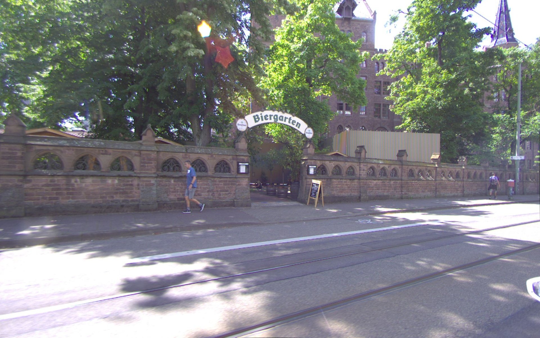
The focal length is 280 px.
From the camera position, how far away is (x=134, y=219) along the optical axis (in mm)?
7956

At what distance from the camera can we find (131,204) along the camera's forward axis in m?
9.23

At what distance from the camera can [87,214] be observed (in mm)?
8283

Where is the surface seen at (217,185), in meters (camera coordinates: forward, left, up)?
(10.81, 2.14, -0.54)

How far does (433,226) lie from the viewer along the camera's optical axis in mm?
8050

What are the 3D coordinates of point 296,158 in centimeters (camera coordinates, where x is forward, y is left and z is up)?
(1394, -122, 61)

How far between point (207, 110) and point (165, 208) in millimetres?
5235

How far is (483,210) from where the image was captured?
12.2 meters

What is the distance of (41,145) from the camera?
26.6 feet

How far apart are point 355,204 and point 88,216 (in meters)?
10.4

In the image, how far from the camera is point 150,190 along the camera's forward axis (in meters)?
9.53

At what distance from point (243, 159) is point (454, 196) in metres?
15.3

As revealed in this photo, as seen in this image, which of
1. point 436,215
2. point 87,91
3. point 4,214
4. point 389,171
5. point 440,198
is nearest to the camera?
point 4,214

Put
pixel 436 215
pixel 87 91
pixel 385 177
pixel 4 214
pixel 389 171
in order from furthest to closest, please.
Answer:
1. pixel 389 171
2. pixel 385 177
3. pixel 87 91
4. pixel 436 215
5. pixel 4 214

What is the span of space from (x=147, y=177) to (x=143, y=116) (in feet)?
22.1

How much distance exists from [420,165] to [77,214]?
17.9 m

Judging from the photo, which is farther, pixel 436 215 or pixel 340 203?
pixel 340 203

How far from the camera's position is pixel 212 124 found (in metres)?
13.7

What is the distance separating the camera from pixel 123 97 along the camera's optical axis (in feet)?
45.5

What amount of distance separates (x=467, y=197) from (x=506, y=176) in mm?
10157

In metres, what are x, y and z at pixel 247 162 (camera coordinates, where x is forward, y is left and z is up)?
(11.61, 1.01, 0.32)

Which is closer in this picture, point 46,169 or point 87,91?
point 46,169

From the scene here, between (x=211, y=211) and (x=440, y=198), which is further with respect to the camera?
(x=440, y=198)
